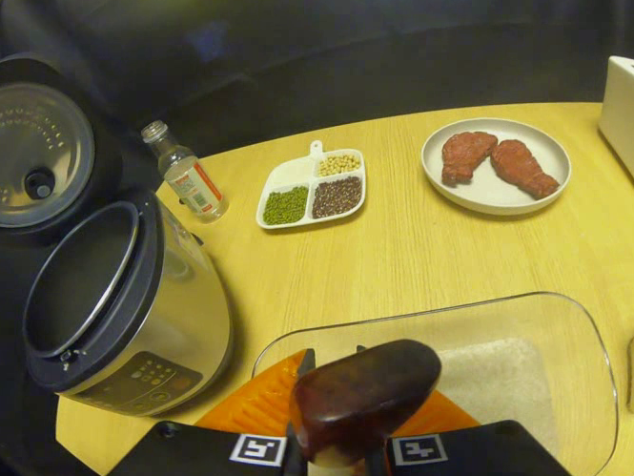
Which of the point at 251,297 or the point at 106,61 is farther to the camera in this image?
the point at 106,61

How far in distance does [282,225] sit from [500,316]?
287mm

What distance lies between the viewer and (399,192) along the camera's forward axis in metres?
0.398

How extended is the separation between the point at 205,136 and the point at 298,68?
27.3 centimetres

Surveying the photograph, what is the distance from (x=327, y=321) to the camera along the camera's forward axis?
0.307 m

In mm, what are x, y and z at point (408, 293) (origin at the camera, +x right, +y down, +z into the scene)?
(92, 64, 297)

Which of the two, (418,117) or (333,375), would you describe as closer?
(333,375)

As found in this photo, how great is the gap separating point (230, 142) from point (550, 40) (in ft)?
2.506

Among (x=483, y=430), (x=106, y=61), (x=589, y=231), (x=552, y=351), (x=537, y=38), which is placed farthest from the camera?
(x=106, y=61)

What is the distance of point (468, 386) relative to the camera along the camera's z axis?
208 mm

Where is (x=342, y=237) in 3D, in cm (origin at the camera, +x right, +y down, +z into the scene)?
(3.2, -0.1, 38.0)

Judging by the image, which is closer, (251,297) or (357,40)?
(251,297)

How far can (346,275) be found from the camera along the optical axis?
1.115 ft

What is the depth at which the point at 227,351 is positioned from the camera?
0.863 feet

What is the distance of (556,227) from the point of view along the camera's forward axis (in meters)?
0.272

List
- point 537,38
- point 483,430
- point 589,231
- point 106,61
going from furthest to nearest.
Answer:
1. point 106,61
2. point 537,38
3. point 589,231
4. point 483,430

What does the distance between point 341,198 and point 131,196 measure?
0.265 metres

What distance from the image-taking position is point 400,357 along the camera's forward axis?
7.2cm

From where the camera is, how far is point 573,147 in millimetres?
331

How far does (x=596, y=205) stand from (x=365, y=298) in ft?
1.047

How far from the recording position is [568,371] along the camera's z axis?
172mm

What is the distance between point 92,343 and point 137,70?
2.049 ft

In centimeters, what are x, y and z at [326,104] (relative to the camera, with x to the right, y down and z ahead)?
(1.6, -30.2, 56.3)
